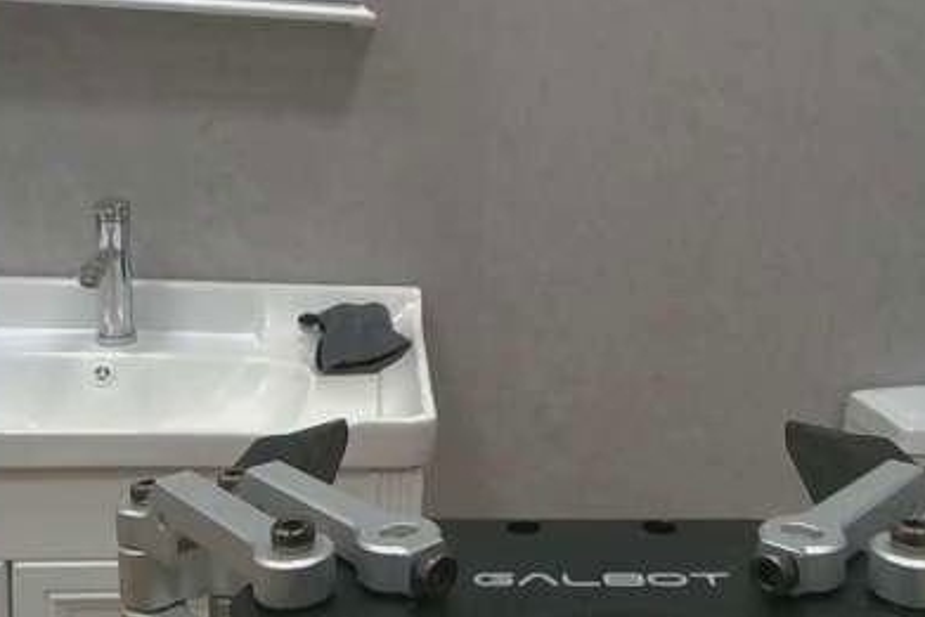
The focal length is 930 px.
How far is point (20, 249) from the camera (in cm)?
125.5
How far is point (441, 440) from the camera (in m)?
1.40
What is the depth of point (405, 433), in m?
0.89
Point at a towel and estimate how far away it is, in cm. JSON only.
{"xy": [353, 336], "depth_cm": 116.7}
